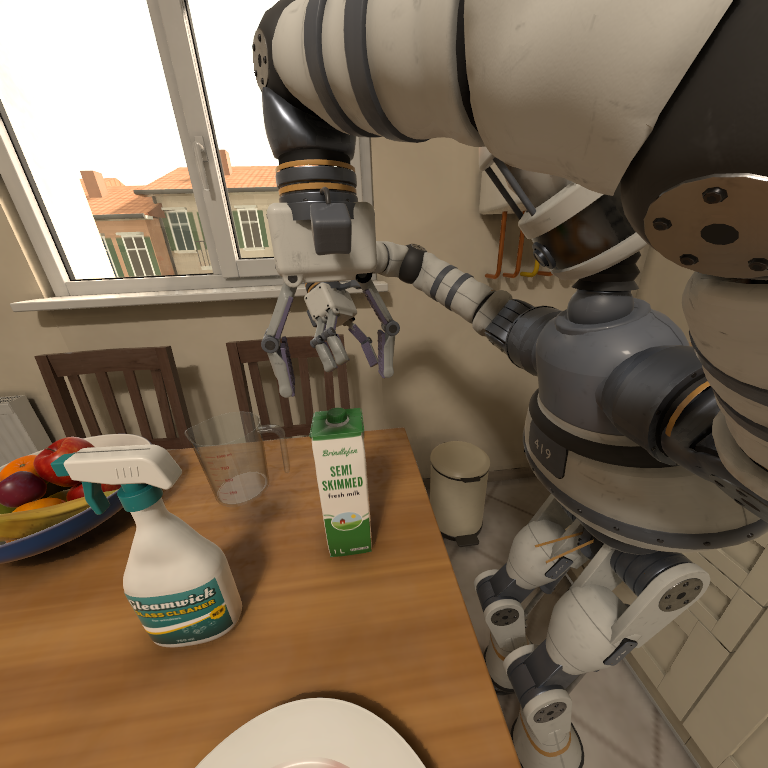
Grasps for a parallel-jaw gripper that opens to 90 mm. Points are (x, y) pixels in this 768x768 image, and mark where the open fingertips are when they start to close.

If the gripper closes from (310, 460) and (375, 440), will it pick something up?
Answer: No

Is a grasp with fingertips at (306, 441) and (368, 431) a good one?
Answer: Yes

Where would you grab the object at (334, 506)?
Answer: [[304, 434], [370, 428]]

